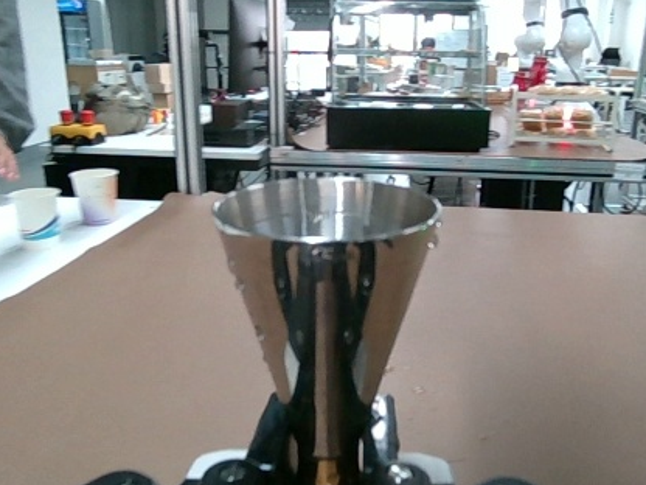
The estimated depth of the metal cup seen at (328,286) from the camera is 10.3 cm.
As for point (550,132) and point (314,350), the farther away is point (550,132).
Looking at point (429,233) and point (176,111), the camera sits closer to point (429,233).
